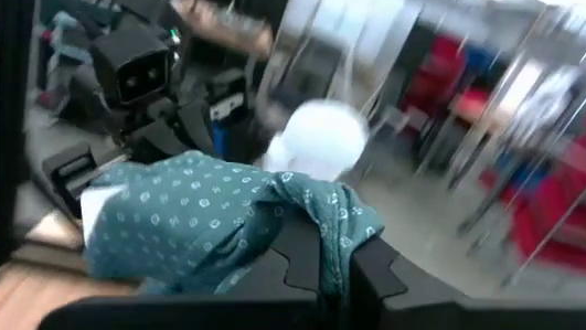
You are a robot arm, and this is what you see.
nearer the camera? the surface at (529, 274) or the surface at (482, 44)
surface at (529, 274)
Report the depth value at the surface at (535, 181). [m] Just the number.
2.91
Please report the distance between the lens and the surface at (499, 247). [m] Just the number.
3.14
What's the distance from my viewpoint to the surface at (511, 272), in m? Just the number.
2.91
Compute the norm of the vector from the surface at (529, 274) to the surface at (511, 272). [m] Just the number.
0.12
